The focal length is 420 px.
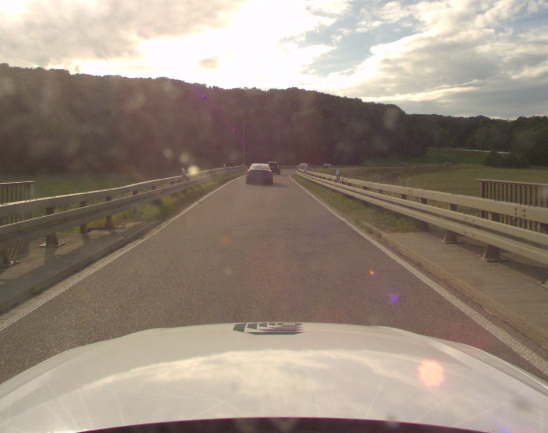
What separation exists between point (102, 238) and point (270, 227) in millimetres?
3560

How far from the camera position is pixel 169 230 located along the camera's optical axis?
9089 mm

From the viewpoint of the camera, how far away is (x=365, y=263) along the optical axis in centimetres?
631

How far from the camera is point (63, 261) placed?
588 cm

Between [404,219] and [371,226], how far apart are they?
738 mm

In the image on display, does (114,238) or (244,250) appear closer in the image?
(244,250)

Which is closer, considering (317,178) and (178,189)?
(178,189)

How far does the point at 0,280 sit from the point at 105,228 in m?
4.29

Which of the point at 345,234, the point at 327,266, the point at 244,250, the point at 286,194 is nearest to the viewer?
the point at 327,266

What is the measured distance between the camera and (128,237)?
27.2 feet

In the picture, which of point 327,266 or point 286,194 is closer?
point 327,266

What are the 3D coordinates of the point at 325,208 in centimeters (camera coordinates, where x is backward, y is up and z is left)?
(-1358, 28, -166)

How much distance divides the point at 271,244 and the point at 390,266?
2.25 meters

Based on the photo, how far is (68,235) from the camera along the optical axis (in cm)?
760

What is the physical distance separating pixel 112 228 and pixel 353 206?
739 centimetres

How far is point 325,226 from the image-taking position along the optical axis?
965cm

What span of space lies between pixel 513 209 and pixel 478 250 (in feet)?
3.41

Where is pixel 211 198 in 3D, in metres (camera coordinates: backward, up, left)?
(-16.07, 0.71, 2.40)

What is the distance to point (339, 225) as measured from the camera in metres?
9.95

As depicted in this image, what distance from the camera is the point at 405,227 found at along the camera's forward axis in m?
8.51

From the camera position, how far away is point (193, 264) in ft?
20.2

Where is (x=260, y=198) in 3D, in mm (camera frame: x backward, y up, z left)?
(-16307, 712, 509)

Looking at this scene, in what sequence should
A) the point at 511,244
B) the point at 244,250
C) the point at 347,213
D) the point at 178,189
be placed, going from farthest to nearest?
the point at 178,189
the point at 347,213
the point at 244,250
the point at 511,244
